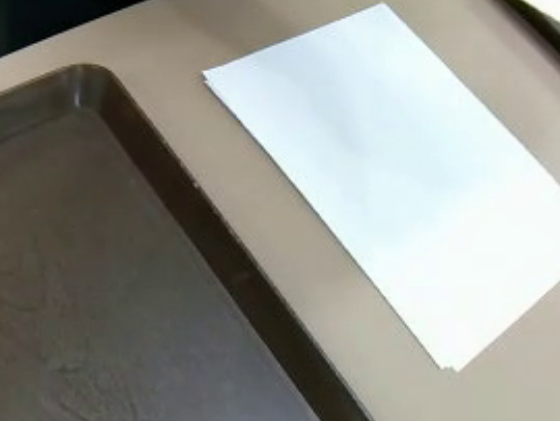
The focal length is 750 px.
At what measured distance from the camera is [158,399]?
0.443 meters

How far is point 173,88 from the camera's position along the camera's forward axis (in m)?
0.584

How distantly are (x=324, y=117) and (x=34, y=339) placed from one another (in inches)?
11.45

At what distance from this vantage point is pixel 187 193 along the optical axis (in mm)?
508

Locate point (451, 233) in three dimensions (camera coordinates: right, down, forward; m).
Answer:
(0.133, 0.016, 0.572)

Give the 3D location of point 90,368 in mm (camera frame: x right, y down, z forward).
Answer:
(-117, 96, 443)

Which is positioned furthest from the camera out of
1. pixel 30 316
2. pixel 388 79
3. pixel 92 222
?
pixel 388 79

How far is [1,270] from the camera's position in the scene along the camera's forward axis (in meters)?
0.463

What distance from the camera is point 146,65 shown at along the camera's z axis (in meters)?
0.590

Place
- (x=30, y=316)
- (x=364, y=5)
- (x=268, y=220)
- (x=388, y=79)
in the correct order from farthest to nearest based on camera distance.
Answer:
(x=364, y=5) → (x=388, y=79) → (x=268, y=220) → (x=30, y=316)

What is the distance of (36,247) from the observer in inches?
18.83

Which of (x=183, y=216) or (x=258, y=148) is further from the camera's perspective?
(x=258, y=148)

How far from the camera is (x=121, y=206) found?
0.510 m

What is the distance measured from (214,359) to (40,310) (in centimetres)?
11.6

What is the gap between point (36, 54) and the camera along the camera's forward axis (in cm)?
57.4

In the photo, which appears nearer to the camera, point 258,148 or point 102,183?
point 102,183

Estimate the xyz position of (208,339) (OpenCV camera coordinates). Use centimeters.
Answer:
(-4.6, 8.2, 47.2)

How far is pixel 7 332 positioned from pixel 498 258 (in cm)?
36.9

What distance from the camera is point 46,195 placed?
19.69 inches

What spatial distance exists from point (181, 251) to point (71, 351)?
0.336 feet

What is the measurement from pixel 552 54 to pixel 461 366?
1.245 feet
